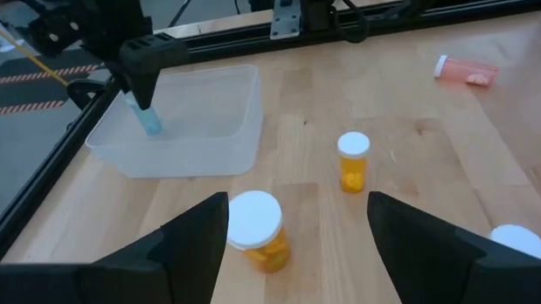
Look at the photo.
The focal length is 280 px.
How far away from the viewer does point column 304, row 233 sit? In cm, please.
About 25.6 centimeters.
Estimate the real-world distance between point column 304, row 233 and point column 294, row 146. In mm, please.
It comes to 110 millimeters.
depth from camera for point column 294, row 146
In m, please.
The camera is 0.331 meters from point column 294, row 146.
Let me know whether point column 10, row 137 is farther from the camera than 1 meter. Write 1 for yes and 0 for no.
1
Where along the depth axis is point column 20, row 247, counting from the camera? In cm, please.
That's 31.6 centimeters.
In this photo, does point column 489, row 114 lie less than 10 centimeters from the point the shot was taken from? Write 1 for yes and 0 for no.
0
